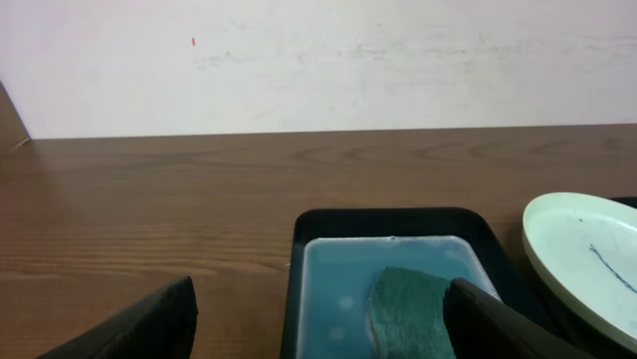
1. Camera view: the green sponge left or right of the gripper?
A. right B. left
A
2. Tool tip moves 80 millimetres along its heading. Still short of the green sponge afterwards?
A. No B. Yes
B
